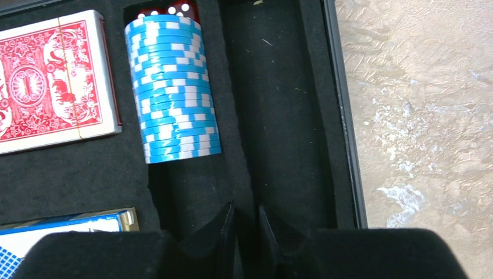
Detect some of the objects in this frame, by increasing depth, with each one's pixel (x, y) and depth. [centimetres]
1. blue poker chip: [148, 42]; 11.6 cm
2. blue poker chip: [150, 49]; 11.6 cm
3. blue poker chip: [152, 63]; 11.6 cm
4. blue poker chip: [154, 70]; 11.6 cm
5. blue poker chip: [162, 83]; 11.6 cm
6. blue poker chip: [159, 92]; 11.6 cm
7. blue poker chip: [139, 37]; 11.7 cm
8. blue poker chip: [176, 127]; 11.7 cm
9. blue poker chip: [146, 79]; 11.7 cm
10. blue poker chip: [155, 115]; 11.7 cm
11. blue poker chip: [136, 23]; 11.7 cm
12. blue poker chip: [140, 59]; 11.7 cm
13. blue poker chip: [149, 102]; 11.8 cm
14. blue poker chip: [184, 133]; 11.8 cm
15. blue poker chip: [186, 103]; 11.9 cm
16. blue poker chip: [196, 153]; 11.9 cm
17. blue poker chip: [205, 145]; 12.2 cm
18. blue poker chip: [204, 117]; 12.3 cm
19. blue poker chip: [211, 137]; 12.5 cm
20. red playing card deck: [56, 86]; 13.3 cm

